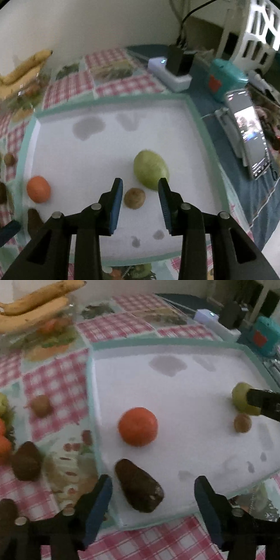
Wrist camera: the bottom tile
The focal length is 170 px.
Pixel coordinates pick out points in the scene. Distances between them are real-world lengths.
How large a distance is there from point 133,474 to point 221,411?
5.92 inches

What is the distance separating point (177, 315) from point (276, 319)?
293 millimetres

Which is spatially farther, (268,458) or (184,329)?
(184,329)

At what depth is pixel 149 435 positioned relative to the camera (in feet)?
0.53

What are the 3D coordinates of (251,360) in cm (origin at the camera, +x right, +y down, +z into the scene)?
(21.6, -12.2, 27.6)

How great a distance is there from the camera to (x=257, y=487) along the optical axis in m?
0.17

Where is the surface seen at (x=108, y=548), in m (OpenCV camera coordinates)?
(-0.033, 0.121, 0.129)

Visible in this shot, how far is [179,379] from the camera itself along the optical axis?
0.24m

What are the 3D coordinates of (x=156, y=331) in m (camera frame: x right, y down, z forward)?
(0.030, -0.166, 0.293)

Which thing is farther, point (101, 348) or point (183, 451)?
point (101, 348)

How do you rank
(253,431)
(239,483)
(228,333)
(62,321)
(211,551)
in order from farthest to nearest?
1. (228,333)
2. (62,321)
3. (253,431)
4. (239,483)
5. (211,551)

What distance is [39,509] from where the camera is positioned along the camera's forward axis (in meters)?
0.14

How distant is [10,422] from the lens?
18.8cm

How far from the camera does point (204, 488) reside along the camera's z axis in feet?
0.29

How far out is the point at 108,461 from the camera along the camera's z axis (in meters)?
0.17

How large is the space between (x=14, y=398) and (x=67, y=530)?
227 millimetres

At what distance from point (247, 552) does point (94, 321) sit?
1.329 feet

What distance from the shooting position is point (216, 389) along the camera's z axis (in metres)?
0.24

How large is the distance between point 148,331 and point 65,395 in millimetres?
188

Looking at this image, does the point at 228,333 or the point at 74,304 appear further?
the point at 228,333

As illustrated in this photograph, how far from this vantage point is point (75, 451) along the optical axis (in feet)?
0.58

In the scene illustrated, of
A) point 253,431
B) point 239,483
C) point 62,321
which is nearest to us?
point 239,483

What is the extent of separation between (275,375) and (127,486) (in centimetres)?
38.0
